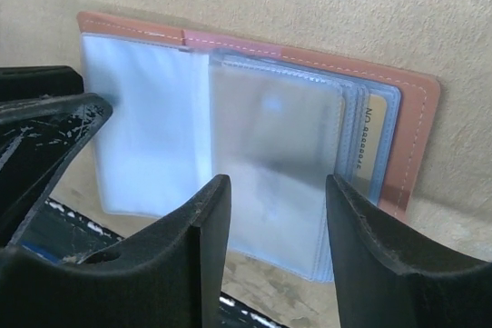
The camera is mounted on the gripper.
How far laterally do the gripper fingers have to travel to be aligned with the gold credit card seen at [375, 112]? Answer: right by 35 millimetres
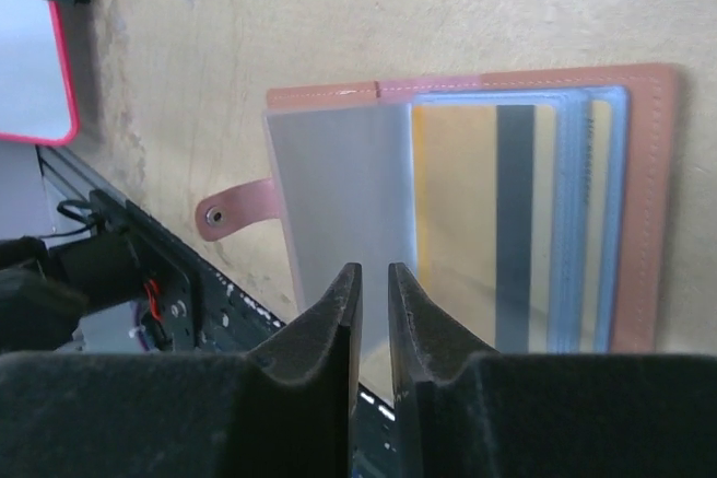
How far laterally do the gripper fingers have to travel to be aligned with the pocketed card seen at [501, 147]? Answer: right by 42 millimetres
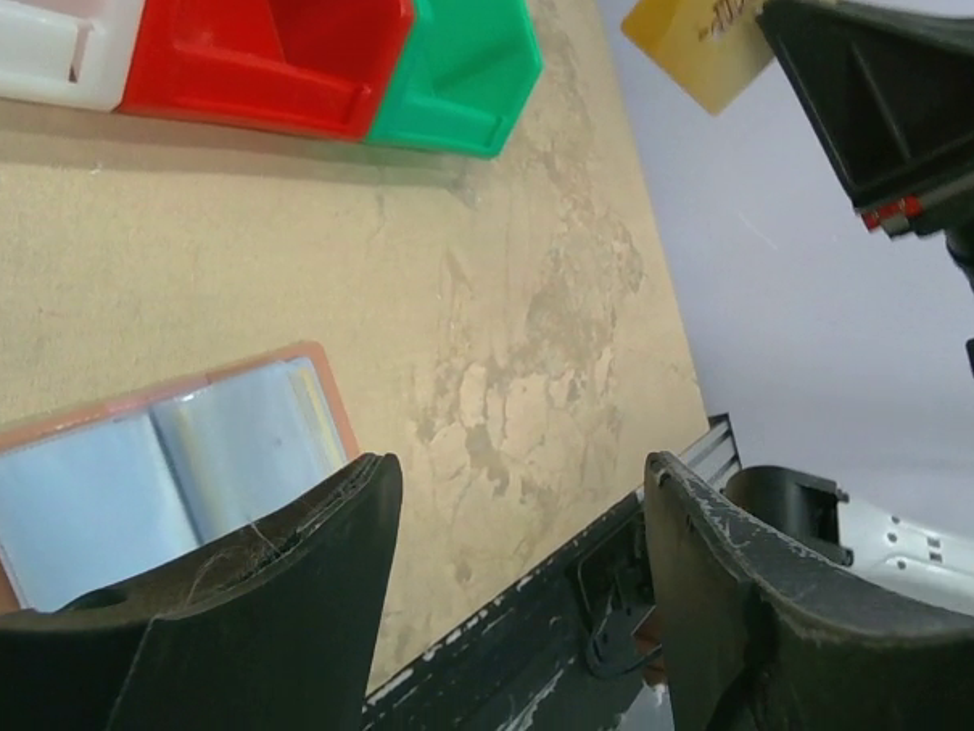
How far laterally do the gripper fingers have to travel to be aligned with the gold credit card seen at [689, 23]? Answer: right by 58 millimetres
